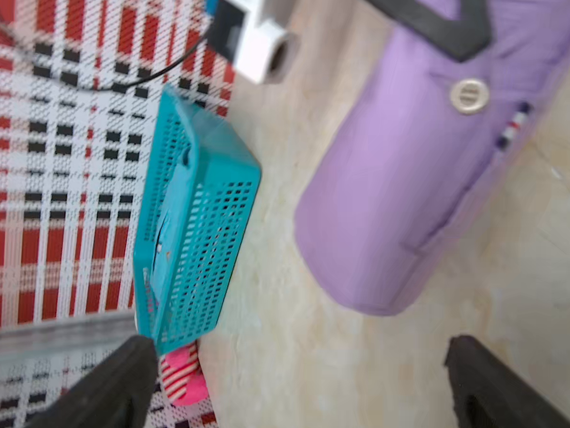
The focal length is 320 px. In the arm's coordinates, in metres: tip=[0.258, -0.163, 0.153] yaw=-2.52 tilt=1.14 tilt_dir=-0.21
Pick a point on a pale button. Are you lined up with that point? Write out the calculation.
Pale button: pixel (469, 95)
Where the gripper would land if lowered straight down: (514, 315)
Offset right in the image: about 0.025 m, ignoring height (the point only appears left of the landing spot because of the viewpoint)
Offset up in the image: about 0.092 m
Image right, in the arm's axes = (cos(yaw), sin(yaw)) = (cos(-2.52), sin(-2.52)) = (-0.813, -0.582)
Image up, in the arm's axes = (-sin(yaw), cos(yaw)) = (0.582, -0.813)
Move = offset right * image right + offset up * image up = 0.025 * (-0.813, -0.582) + 0.092 * (0.582, -0.813) = (0.033, -0.089) m
Target = tip + move = (0.258, -0.163) + (0.033, -0.089) = (0.291, -0.252) m
Distance to move = sqrt(0.033^2 + (-0.089)^2) = 0.095 m
Lined up (within 0.02 m)? 0.095 >= 0.02, so no
